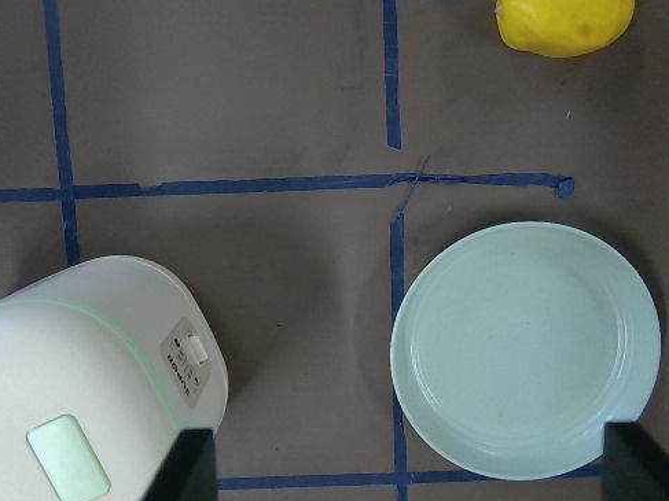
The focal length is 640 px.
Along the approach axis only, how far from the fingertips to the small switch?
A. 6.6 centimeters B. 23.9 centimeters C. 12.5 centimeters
B
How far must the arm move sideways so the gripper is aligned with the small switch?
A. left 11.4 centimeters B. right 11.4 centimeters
A
